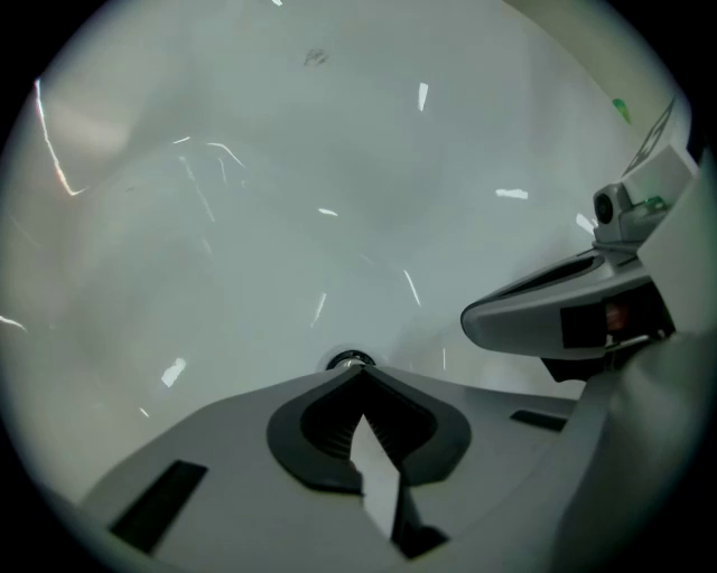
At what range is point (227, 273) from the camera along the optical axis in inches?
6.57

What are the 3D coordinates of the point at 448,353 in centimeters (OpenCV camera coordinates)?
(11.6, 8.8, 19.5)

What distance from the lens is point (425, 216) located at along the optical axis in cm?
20.8

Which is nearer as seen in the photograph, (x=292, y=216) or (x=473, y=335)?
(x=473, y=335)

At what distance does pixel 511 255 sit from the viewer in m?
0.174

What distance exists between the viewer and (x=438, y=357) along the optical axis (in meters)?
0.195

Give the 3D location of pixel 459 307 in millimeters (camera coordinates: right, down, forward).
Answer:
(135, 30, 206)

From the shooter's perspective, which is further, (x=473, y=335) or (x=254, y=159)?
(x=254, y=159)

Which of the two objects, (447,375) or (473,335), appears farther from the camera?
(447,375)

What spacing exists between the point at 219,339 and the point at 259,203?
180 millimetres

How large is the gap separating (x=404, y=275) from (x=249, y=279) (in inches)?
7.46

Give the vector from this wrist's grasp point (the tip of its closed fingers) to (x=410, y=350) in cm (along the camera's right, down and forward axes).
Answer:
(5.7, 3.0, 9.0)

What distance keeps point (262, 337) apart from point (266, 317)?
22 millimetres

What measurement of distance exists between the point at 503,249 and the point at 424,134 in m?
0.179

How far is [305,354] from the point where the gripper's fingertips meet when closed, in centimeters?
9.0

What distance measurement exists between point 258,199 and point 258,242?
6.7 centimetres

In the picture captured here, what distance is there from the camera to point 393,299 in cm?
21.1

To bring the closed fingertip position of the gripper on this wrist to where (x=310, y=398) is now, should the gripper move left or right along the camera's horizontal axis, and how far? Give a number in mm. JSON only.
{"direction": "left", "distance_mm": 29}

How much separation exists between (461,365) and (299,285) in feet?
0.743

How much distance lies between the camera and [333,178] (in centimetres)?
20.8

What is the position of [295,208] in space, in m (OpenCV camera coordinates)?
(-0.084, -0.100, 0.204)

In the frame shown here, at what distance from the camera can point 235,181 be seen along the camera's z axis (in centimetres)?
20.1

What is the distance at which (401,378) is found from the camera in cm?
8.7

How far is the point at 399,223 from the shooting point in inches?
8.40

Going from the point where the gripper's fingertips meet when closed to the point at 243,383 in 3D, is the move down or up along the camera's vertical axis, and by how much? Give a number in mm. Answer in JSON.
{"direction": "down", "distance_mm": 51}
